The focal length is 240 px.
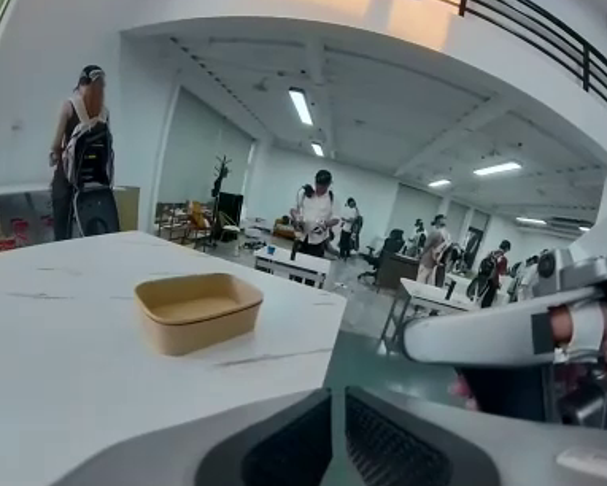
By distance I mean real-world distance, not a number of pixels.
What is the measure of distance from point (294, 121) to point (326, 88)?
5.850ft

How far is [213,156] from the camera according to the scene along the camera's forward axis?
4.54 m

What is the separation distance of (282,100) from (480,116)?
10.140 ft

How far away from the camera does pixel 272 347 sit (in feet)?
1.04

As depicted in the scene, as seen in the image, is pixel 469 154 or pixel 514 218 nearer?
pixel 469 154

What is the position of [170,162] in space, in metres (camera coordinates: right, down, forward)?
(-2.026, -1.252, 3.456)

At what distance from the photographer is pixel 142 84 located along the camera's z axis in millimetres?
2424

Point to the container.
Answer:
[197,312]

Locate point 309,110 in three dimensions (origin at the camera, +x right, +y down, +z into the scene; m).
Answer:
(0.052, -1.939, 3.338)

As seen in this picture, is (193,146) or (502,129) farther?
(193,146)

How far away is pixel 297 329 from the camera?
1.255 feet

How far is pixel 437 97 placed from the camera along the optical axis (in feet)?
7.95

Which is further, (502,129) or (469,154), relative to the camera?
(469,154)

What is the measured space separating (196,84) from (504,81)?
3.91 m

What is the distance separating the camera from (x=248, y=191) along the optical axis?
5250 millimetres

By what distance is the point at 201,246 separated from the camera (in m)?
4.13

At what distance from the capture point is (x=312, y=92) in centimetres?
335.8

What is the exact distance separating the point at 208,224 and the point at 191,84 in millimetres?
2347
